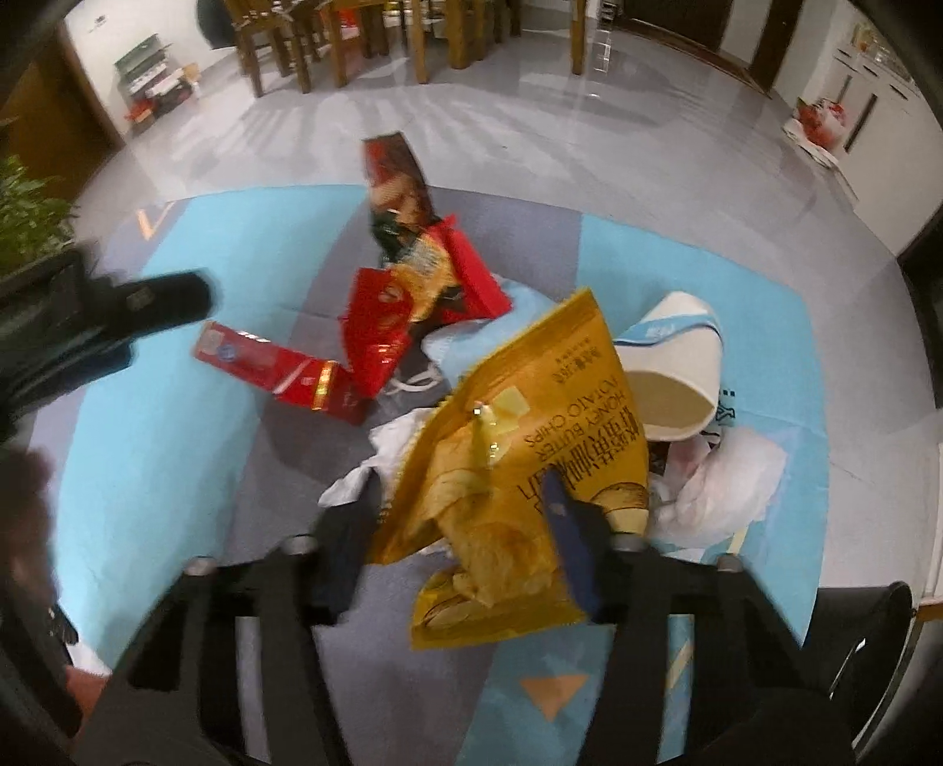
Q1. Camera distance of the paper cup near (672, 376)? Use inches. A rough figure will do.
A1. 5 in.

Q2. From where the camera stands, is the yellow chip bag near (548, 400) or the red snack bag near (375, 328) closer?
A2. The yellow chip bag.

